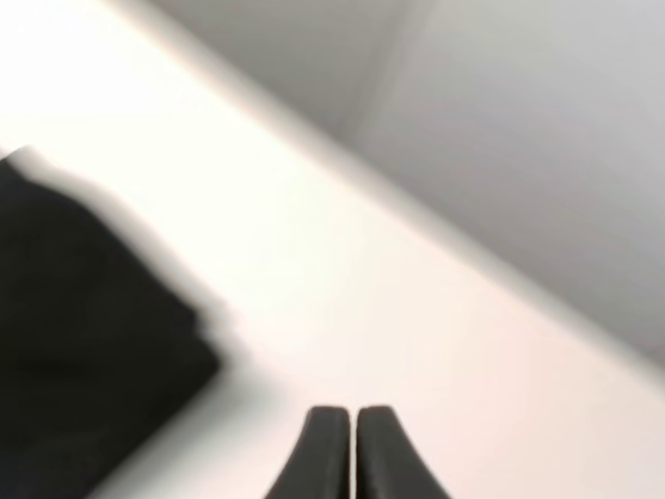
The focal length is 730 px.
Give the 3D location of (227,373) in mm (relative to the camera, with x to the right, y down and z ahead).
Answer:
(-80, 94, 553)

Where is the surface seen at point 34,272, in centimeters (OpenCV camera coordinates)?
(-21.1, 1.6, 51.7)

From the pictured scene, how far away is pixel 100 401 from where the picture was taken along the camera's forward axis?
48.7 cm

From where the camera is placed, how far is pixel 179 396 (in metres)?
0.52

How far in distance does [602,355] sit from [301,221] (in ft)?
1.00

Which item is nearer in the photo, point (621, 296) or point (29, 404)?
point (29, 404)

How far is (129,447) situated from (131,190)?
0.22 meters

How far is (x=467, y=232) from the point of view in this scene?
0.74 metres

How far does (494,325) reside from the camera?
662 millimetres

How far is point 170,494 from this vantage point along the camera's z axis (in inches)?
19.60

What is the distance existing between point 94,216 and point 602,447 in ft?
1.51

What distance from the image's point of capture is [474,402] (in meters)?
0.61

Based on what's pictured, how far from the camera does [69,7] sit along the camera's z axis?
2.304 feet

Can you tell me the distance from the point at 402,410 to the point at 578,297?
0.784 feet

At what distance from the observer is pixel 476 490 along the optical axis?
0.57 m

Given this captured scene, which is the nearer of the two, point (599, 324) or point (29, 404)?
point (29, 404)

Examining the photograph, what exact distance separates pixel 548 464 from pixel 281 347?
9.46 inches

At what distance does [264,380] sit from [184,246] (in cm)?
12.9

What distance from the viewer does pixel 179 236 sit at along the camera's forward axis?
23.57 inches

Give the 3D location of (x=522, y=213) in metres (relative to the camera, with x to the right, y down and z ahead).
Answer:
(0.177, -0.034, 0.680)
